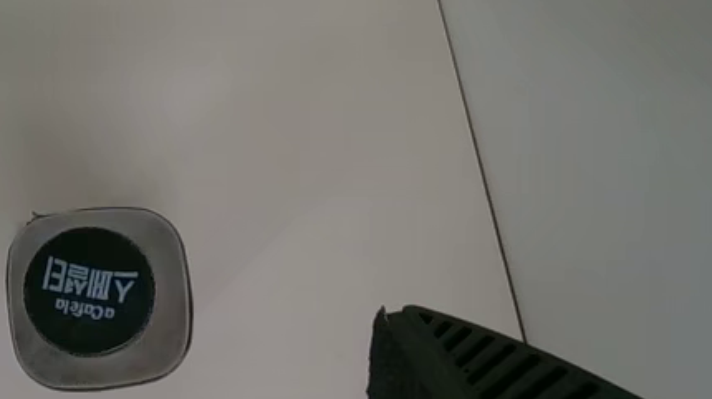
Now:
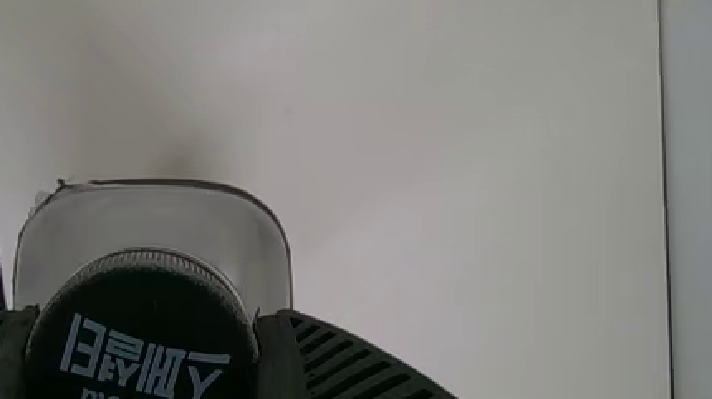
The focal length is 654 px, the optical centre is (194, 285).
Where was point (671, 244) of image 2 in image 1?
[499, 223]
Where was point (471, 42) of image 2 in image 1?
[313, 87]
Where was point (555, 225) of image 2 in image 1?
[404, 218]
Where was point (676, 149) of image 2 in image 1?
[485, 150]
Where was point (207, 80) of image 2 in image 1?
[114, 137]
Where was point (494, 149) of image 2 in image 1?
[345, 165]
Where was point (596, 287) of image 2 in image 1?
[446, 263]
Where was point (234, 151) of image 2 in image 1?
[141, 188]
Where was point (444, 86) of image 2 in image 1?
[298, 122]
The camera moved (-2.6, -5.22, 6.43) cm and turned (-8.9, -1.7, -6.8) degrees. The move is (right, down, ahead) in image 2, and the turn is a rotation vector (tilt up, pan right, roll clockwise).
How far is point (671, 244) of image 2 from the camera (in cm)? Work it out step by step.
Same point in image 1: (499, 223)
Lens distortion: small
With the camera's turn undone = (499, 223) rotated by (8.9, 1.7, 6.8) degrees = (542, 156)
Shift in x = 542 - 671 = -129 px
Pixels from centre = 542 - 194 = 348 px
Depth = (focal length * move right - pixels from centre * move ahead) / shift = (654 * (-2.6) - 348 * 6.43) / (-129) = (-1700.4 - 2237.64) / (-129) = -3938.04 / (-129) = 30.5 cm
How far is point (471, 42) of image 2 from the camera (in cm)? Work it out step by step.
Same point in image 1: (313, 87)
Lens distortion: small
With the camera's turn undone = (313, 87) rotated by (8.9, 1.7, 6.8) degrees = (372, -14)
Shift in x = 372 - 471 = -99 px
Pixels from centre = 372 - 194 = 178 px
Depth = (focal length * move right - pixels from centre * move ahead) / shift = (654 * (-2.6) - 178 * 6.43) / (-99) = (-1700.4 - 1144.54) / (-99) = -2844.94 / (-99) = 28.7 cm
